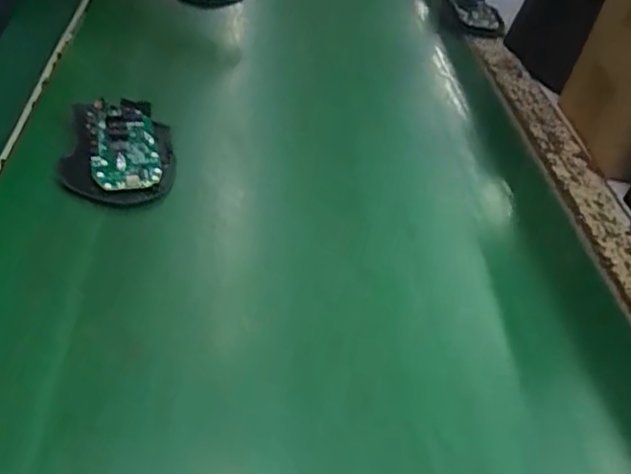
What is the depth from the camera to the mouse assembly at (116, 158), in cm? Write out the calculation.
Edge pixels: (59, 161), (175, 161)
Actual span across the view ≈ 8.3 cm
Apparent span = 175 - 59 = 116 px
Focal length ≈ 630 px
Distance = focal length × actual span / apparent span = 630 × 8.3 / 116 = 45.1 cm
